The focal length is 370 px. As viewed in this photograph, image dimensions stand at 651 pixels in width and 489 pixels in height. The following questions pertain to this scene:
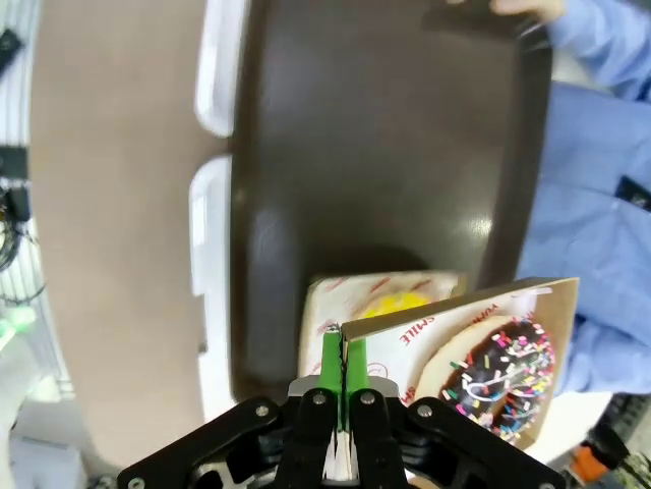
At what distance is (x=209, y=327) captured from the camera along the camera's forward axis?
51.9cm

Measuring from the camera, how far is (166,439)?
22.74 inches

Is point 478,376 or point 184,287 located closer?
point 478,376

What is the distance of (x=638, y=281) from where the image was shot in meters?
0.417

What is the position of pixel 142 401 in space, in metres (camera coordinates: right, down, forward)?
(-0.312, 0.251, 0.537)

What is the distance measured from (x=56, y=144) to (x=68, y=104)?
0.179ft

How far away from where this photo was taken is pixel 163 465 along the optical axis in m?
0.074

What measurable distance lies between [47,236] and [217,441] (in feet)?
1.604

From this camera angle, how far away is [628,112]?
0.424 meters

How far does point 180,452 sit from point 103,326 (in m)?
0.500

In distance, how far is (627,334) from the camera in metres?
0.430

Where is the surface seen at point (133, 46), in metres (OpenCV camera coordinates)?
(-0.241, -0.259, 0.364)

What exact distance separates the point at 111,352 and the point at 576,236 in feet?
2.533

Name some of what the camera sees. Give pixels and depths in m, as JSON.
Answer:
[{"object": "tilted cardboard tray", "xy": [478, 316], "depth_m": 0.170}]

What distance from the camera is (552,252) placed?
54.4cm

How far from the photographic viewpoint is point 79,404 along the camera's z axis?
1.652ft

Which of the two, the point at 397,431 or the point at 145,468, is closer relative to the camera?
the point at 145,468
